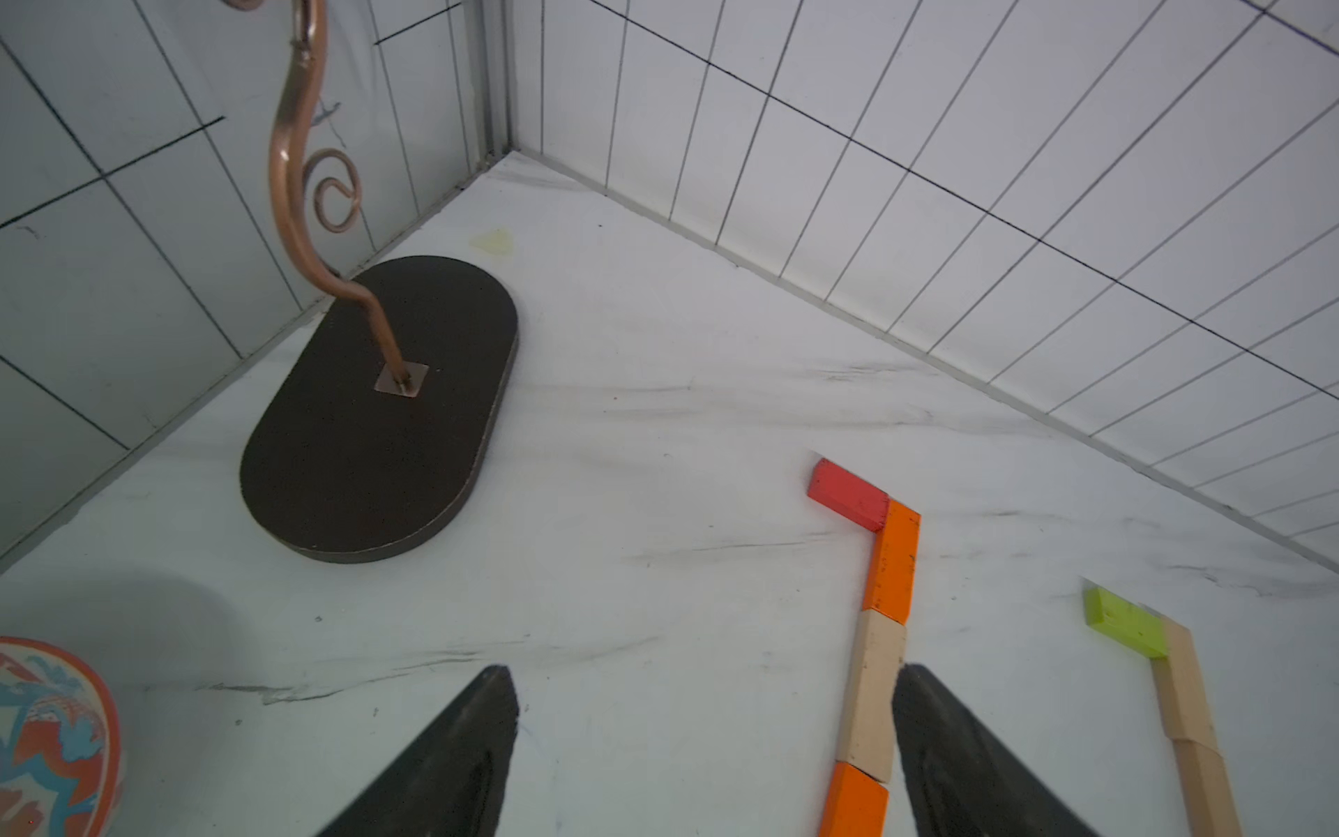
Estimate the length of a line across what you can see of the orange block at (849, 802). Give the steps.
True span ≈ 3.5 cm
Edges: (826, 798), (886, 810)
Apparent span = √((886 - 826)² + (810 - 798)²) = 61 px
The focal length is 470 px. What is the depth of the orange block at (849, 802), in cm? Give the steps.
Distance = focal length · true span / apparent span = 470 · 3.5 / 61 = 27.0 cm
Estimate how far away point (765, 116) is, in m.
0.400
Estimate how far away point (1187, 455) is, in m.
0.514
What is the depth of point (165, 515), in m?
0.247
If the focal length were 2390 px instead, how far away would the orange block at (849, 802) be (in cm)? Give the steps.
Distance = focal length · true span / apparent span = 2390 · 3.5 / 61 = 137.1 cm
